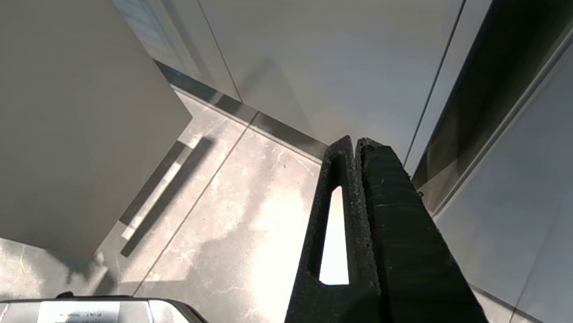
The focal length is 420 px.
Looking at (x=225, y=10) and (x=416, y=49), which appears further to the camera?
(x=225, y=10)

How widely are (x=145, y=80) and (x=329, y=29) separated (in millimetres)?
368

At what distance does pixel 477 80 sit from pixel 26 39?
47.6cm

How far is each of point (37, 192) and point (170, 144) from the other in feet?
0.940

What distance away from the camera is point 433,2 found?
13.00 inches

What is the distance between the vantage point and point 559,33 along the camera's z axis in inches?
10.67

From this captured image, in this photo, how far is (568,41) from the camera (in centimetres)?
25.7

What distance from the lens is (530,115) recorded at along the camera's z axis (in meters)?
0.329

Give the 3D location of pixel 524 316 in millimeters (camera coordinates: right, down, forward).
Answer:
(457, 297, 765)

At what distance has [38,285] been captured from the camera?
2.768 feet

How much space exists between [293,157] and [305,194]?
81mm

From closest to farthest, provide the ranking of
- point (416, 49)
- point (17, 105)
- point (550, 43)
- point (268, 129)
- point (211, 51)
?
point (550, 43)
point (416, 49)
point (17, 105)
point (211, 51)
point (268, 129)

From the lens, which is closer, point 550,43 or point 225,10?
point 550,43

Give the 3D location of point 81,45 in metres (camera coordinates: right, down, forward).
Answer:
(-0.255, -0.145, 0.551)

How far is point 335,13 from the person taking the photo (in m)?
0.416

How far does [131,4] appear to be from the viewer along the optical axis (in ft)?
2.243

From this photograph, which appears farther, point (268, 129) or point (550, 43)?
point (268, 129)

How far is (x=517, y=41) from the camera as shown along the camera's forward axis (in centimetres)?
32.3

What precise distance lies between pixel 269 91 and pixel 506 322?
24.48 inches

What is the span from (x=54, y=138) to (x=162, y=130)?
0.236 metres

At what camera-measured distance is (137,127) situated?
2.445 feet

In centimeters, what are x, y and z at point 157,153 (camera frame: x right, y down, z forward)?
(-25.0, -1.4, 84.6)

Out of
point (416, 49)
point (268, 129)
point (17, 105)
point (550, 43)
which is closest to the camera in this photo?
point (550, 43)
